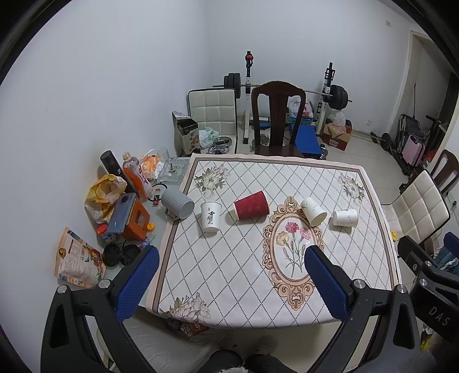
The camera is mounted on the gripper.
Suppose a camera move to centre the orange box seen at (135,219) is too large. Which side of centre will the orange box seen at (135,219) end up on, left or right?
Answer: Right
Which vertical rule-of-thirds line is the yellow bag seen at (105,192) nearer to: left or right?
Answer: Left
